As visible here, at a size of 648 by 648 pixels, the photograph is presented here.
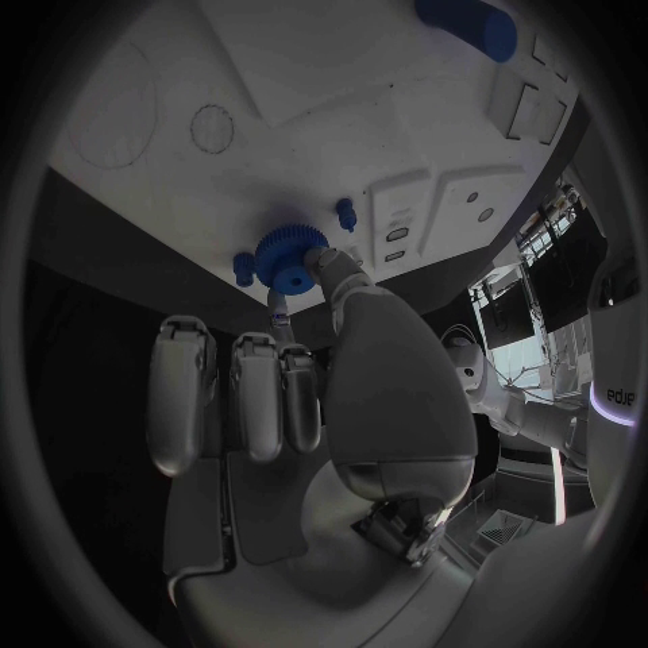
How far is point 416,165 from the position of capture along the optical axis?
105 millimetres

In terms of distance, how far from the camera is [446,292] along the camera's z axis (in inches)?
16.69

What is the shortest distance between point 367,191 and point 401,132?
4.5 centimetres

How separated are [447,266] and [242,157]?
13.32 inches

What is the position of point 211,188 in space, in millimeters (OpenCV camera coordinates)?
(-69, -69, 90)

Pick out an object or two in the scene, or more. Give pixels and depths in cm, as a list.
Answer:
- blue gear [288,251]: 13.3 cm
- board [338,122]: 7.6 cm

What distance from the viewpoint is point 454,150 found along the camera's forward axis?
90 mm

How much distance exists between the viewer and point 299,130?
7.7 centimetres

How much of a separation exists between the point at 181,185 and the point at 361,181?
0.12m

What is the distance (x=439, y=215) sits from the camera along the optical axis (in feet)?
0.48

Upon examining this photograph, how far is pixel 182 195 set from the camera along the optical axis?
0.280ft

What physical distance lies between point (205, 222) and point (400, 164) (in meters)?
0.15

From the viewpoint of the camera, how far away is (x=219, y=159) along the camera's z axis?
3.05 inches

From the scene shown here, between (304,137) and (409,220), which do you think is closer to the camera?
(304,137)

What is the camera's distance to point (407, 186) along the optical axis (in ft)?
0.38

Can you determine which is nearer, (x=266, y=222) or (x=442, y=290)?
(x=266, y=222)

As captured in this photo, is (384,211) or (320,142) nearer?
(320,142)

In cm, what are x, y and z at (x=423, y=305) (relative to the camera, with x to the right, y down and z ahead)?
(30.8, -4.2, 48.9)
